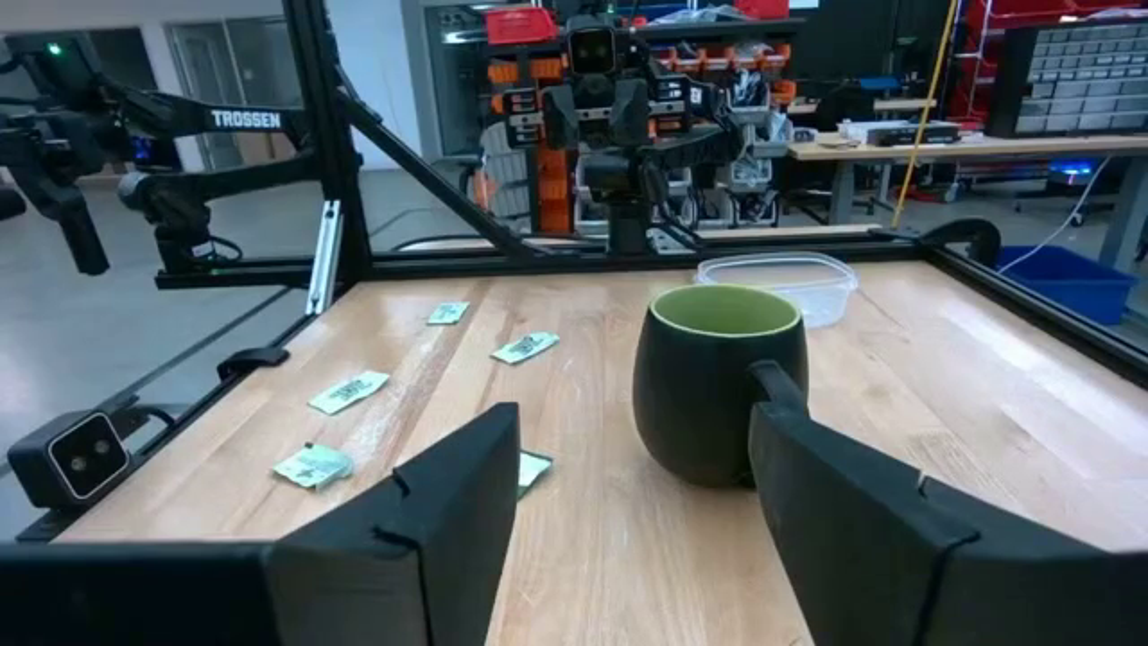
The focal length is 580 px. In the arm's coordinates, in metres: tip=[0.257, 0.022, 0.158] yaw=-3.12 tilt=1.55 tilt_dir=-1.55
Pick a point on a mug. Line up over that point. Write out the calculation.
Mug: at (714, 379)
Going straight down, the gripper lands: below the picture
Offset right in the picture ≈ 0.055 m
Offset up in the picture ≈ 0.174 m
Picture right, in the arm's axes = (cos(yaw), sin(yaw)) = (cos(-3.12), sin(-3.12)) = (-1.000, -0.022)
Picture up, in the arm's axes = (-sin(yaw), cos(yaw)) = (0.022, -1.000)
Move = offset right × picture right + offset up × picture up = 0.055 × (-1.000, -0.022) + 0.174 × (0.022, -1.000) = (-0.051, -0.175) m
Target = tip + move = (0.257, 0.022) + (-0.051, -0.175) = (0.206, -0.153) m
Distance to move = √((-0.051)² + (-0.175)²) = 0.182 m
Lined up before moving (within 0.02 m)? 0.182 ≥ 0.02, so no
